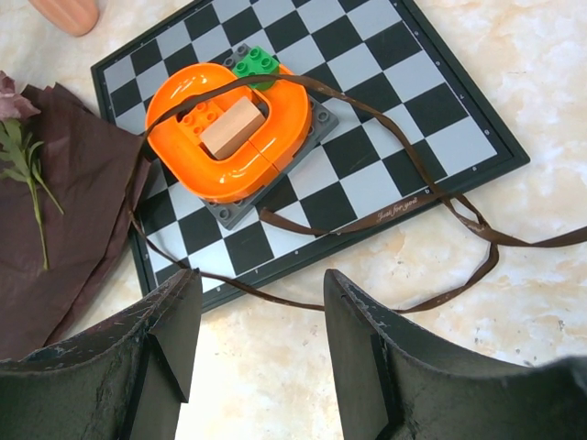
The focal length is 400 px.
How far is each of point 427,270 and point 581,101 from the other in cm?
16.8

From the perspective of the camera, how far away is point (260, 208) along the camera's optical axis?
329 millimetres

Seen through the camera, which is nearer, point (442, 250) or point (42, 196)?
point (442, 250)

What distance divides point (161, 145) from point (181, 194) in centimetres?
4.7

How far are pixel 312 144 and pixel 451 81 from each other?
11.7 centimetres

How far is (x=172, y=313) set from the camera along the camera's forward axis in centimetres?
10.2

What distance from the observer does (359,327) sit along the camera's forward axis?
0.306 ft

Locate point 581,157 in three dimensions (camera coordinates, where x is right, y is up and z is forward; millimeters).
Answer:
(204, 45, 292)

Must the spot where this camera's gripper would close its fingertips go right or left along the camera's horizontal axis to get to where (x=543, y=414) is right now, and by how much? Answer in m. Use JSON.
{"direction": "right", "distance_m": 0.036}

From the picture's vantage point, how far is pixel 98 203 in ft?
1.24

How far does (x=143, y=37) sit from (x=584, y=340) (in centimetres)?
47.6

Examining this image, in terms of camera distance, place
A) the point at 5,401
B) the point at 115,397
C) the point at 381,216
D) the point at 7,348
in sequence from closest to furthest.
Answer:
1. the point at 5,401
2. the point at 115,397
3. the point at 381,216
4. the point at 7,348

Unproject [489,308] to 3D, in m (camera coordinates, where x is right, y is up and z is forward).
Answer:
(0.135, -0.061, 0.281)

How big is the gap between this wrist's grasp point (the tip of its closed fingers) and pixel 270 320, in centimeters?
18.3

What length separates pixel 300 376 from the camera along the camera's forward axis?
0.30m

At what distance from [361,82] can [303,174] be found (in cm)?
9.2

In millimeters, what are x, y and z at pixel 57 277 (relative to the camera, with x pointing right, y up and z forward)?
(-238, -58, 383)

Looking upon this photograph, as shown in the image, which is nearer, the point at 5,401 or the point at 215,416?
the point at 5,401

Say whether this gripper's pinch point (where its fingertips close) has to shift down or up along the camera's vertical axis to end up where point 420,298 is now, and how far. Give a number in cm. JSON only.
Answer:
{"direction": "down", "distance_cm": 3.6}

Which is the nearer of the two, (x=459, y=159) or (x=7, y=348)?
(x=459, y=159)

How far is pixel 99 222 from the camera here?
1.223 ft

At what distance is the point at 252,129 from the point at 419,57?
147mm

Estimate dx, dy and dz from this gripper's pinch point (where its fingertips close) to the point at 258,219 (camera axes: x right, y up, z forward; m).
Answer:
(-0.017, 0.022, 0.178)

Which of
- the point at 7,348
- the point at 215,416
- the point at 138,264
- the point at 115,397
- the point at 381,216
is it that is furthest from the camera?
the point at 7,348

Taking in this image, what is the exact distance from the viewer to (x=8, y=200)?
0.44 meters

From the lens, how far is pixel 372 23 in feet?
1.14

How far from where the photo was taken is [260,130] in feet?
1.03
